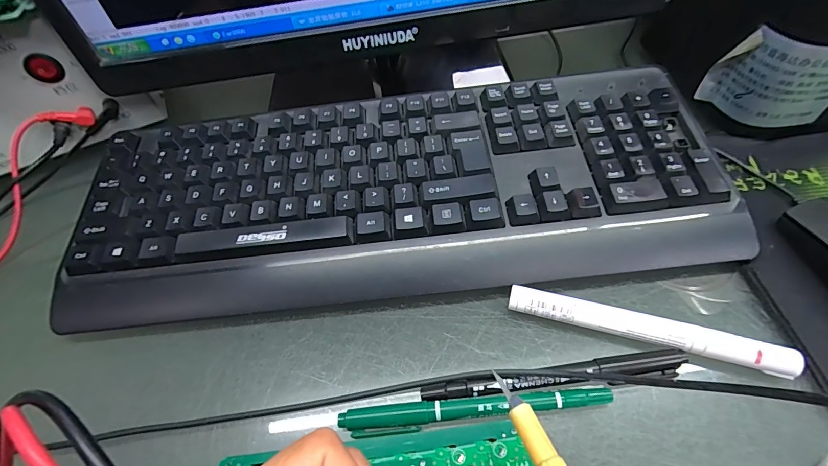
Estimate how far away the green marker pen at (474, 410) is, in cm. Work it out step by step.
Edges: (337, 423), (612, 391)
Real size across the view ≈ 14.3 cm
Size in pixels = √((612 - 337)² + (423 - 391)²) = 277 px
Focal length ≈ 380 px
Distance = focal length · real size / size in pixels = 380 · 14.3 / 277 = 19.6 cm
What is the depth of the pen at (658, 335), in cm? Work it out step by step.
Edges: (509, 294), (803, 368)
Real size across the view ≈ 16.9 cm
Size in pixels = √((803 - 509)² + (368 - 294)²) = 303 px
Distance = focal length · real size / size in pixels = 380 · 16.9 / 303 = 21.2 cm
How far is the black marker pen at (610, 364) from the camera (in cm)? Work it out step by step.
Edges: (425, 386), (688, 361)
Real size across the view ≈ 14.1 cm
Size in pixels = √((688 - 425)² + (386 - 361)²) = 264 px
Distance = focal length · real size / size in pixels = 380 · 14.1 / 264 = 20.3 cm
